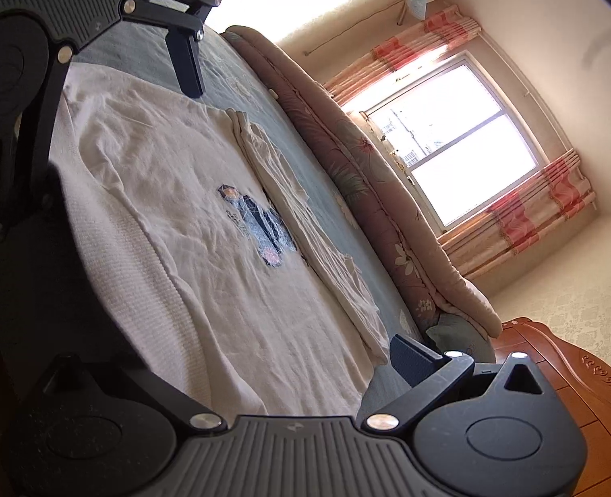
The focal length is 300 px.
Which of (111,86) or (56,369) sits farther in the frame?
(111,86)

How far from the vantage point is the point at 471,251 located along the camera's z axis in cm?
230.8

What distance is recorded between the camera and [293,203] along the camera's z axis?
46.1cm

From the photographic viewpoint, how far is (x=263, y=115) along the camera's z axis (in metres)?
0.70

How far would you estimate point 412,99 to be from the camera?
8.410 feet

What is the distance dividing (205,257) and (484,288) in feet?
8.98

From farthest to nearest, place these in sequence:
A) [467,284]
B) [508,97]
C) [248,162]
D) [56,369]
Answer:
[508,97] → [467,284] → [248,162] → [56,369]

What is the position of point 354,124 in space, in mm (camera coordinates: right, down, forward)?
(195, -491, 1110)

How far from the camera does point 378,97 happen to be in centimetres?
259.6

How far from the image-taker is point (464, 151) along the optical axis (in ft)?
8.03

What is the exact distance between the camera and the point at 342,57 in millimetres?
2567

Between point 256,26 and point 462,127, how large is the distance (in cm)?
203.4

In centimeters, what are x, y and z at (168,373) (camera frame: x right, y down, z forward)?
(-4.5, 4.1, 8.6)

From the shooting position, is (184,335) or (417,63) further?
(417,63)

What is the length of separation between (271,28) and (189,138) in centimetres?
227.9

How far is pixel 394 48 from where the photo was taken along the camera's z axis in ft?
7.69

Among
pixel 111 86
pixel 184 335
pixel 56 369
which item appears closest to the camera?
pixel 56 369

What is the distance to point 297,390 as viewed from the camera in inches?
8.28

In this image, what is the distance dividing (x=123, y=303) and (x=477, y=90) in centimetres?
330.4

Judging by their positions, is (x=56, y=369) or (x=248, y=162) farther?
(x=248, y=162)

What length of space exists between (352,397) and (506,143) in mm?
3017

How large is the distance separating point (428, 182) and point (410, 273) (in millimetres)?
1866

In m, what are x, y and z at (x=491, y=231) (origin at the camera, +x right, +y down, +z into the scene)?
(1.607, -0.166, 2.235)
